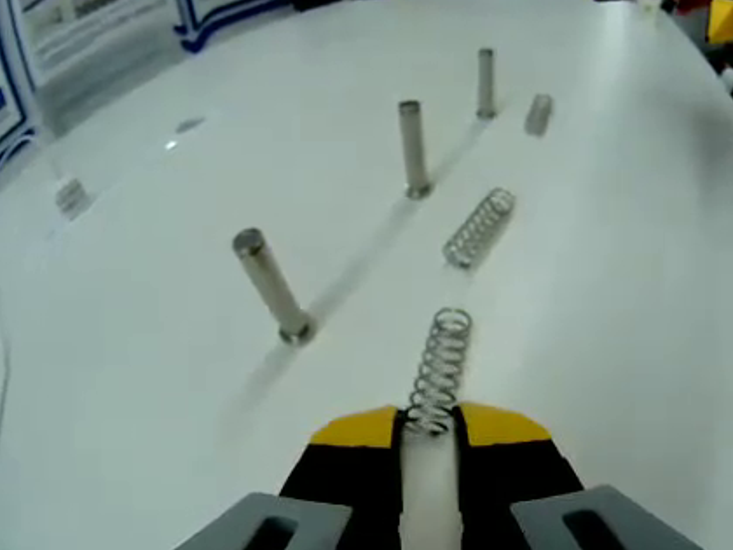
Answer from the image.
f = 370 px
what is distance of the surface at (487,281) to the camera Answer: 6.5 inches
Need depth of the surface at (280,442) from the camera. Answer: 5.3 inches
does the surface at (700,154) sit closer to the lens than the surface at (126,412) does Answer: no
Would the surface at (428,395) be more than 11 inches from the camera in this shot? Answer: no
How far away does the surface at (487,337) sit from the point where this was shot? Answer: 5.8 inches
